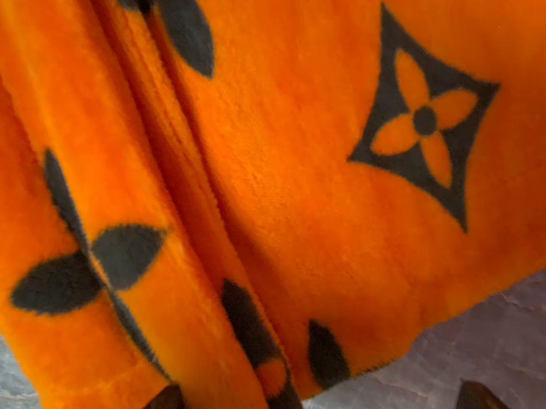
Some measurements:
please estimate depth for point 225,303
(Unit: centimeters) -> Around 10.4 centimeters.
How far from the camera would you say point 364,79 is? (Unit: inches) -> The depth is 4.4 inches.
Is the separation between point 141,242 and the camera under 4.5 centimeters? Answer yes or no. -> No.
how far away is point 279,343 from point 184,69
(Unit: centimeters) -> Somewhere around 8.7 centimeters.
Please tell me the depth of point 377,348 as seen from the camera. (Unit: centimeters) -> That's 11.0 centimeters.
